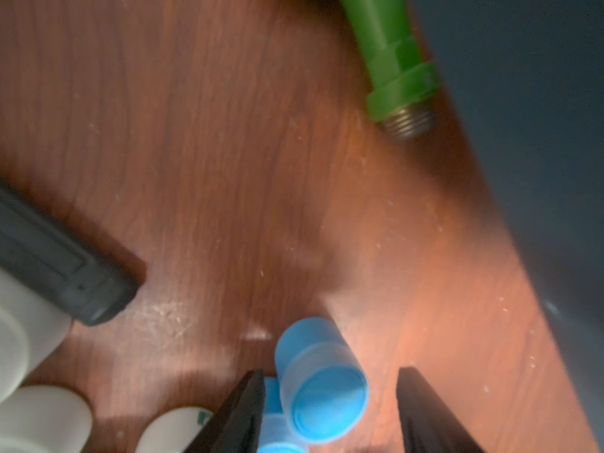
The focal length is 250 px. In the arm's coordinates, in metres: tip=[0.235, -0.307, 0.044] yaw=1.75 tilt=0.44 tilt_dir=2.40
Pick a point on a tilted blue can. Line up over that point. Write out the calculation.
Tilted blue can: at (321, 388)
Spot straight below the gripper: (333, 377)
Error right in the image ≈ -0.004 m
Error up in the image ≈ -0.002 m
Image right, in the arm's axes = (cos(yaw), sin(yaw)) = (cos(1.75), sin(1.75)) = (-0.178, 0.984)
Image up, in the arm's axes = (-sin(yaw), cos(yaw)) = (-0.984, -0.178)
Move = error right × image right + error up × image up = -0.004 × (-0.178, 0.984) + (-0.002) × (-0.984, -0.178) = (0.003, -0.004) m
New position = tip + move = (0.235, -0.307) + (0.003, -0.004) = (0.238, -0.311) m
Length of the move = √(0.003² + (-0.004)²) = 0.005 m
Lined up already (within 0.02 m)? 0.005 < 0.02, so yes
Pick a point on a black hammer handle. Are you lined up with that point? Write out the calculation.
Black hammer handle: at (47, 259)
Spot straight below the gripper: (333, 377)
Error right in the image ≈ -0.085 m
Error up in the image ≈ 0.046 m
Image right, in the arm's axes = (cos(yaw), sin(yaw)) = (cos(1.75), sin(1.75)) = (-0.178, 0.984)
Image up, in the arm's axes = (-sin(yaw), cos(yaw)) = (-0.984, -0.178)
Move = error right × image right + error up × image up = -0.085 × (-0.178, 0.984) + 0.046 × (-0.984, -0.178) = (-0.030, -0.092) m
New position = tip + move = (0.235, -0.307) + (-0.030, -0.092) = (0.205, -0.399) m
Length of the move = √((-0.030)² + (-0.092)²) = 0.097 m
Lined up (within 0.02 m)? 0.097 ≥ 0.02, so no
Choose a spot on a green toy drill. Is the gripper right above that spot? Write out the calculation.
Green toy drill: at (395, 71)
Spot straight below the gripper: (333, 377)
Error right in the image ≈ 0.026 m
Error up in the image ≈ 0.102 m
Image right, in the arm's axes = (cos(yaw), sin(yaw)) = (cos(1.75), sin(1.75)) = (-0.178, 0.984)
Image up, in the arm's axes = (-sin(yaw), cos(yaw)) = (-0.984, -0.178)
Move = error right × image right + error up × image up = 0.026 × (-0.178, 0.984) + 0.102 × (-0.984, -0.178) = (-0.105, 0.007) m
New position = tip + move = (0.235, -0.307) + (-0.105, 0.007) = (0.130, -0.300) m
Length of the move = √((-0.105)² + 0.007²) = 0.105 m
Lined up (within 0.02 m)? 0.105 ≥ 0.02, so no
